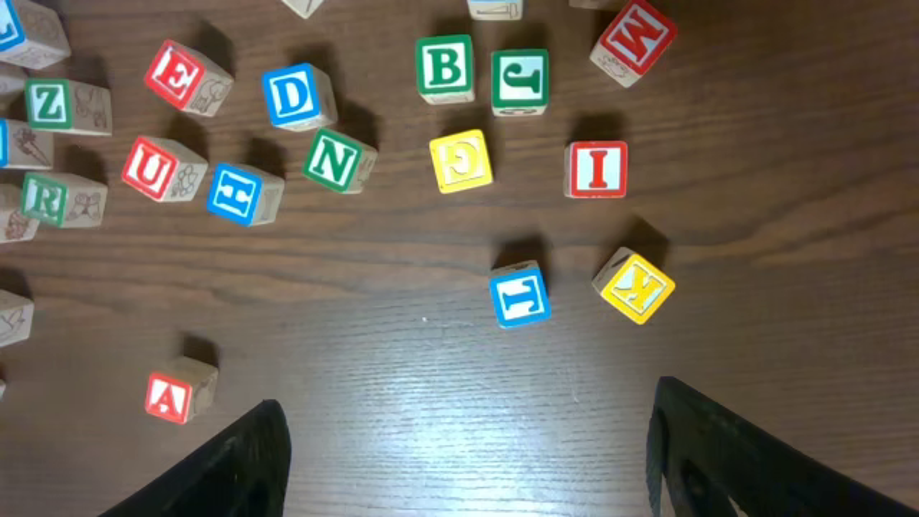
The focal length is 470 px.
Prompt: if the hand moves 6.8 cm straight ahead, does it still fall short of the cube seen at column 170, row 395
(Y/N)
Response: Y

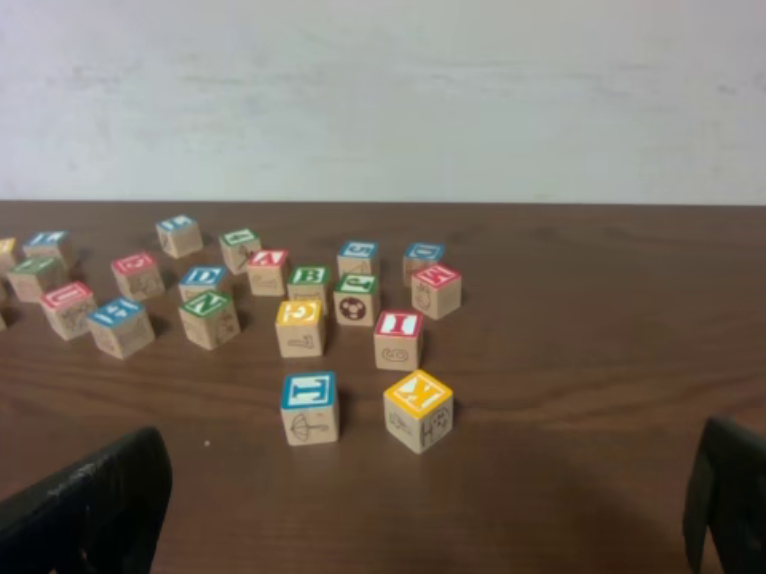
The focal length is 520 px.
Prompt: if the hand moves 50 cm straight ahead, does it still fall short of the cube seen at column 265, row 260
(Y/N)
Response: N

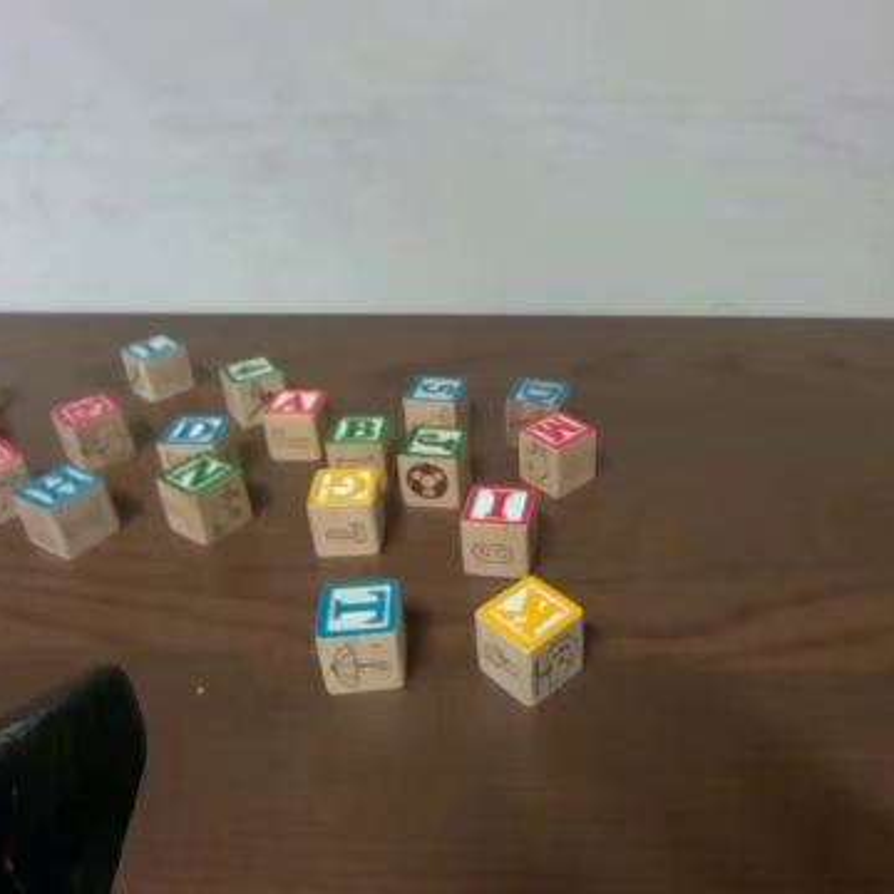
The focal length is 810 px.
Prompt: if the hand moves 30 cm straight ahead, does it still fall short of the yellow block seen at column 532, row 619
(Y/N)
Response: N

